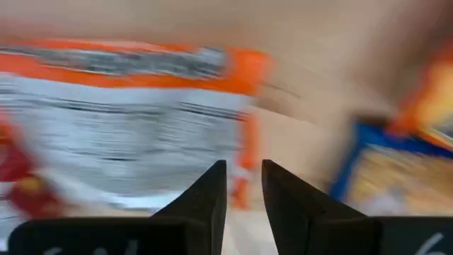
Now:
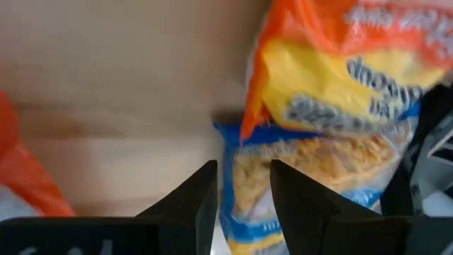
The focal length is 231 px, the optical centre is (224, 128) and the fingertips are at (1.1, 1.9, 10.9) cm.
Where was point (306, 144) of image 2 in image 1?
[439, 162]
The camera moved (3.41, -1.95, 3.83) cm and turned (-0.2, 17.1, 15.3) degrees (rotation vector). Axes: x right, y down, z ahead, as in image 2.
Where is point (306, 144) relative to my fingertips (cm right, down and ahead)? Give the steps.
Match in image 1: (439, 162)
Lens distortion: small
Corrected for the turn = (439, 162) rotated by (0.2, -17.1, -15.3) degrees = (337, 116)
Shift in x = 337 − 306 = 31 px
Pixels from centre = 337 − 224 = 113 px
Depth = (focal length × move right − pixels from centre × move ahead) / shift = (231 × 3.41 − 113 × 3.83) / 31 = (787.71 − 432.79) / 31 = 354.92 / 31 = 11.4 cm
Right of the camera = (x − centre x) × depth / focal length = (306 − 224) × 11.4 / 231 = 4.0 cm
Down from the camera = (y − centre y) × depth / focal length = (144 − 128) × 11.4 / 231 = 0.8 cm
Offset = (right, down, depth) − fingertips = (4.0, 0.8, 11.4) − (1.1, 1.9, 10.9) = (2.9, -1.1, 0.5) cm
Is that point where the fingertips would close? maybe
